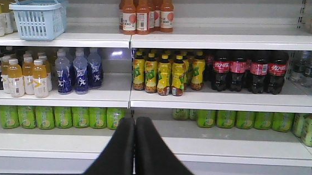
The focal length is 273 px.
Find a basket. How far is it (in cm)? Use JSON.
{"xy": [38, 16], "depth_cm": 114.5}
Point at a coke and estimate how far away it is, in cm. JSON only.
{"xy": [240, 72], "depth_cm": 136.0}
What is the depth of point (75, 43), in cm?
121.8
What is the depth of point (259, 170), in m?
1.34
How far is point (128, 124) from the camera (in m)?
0.11
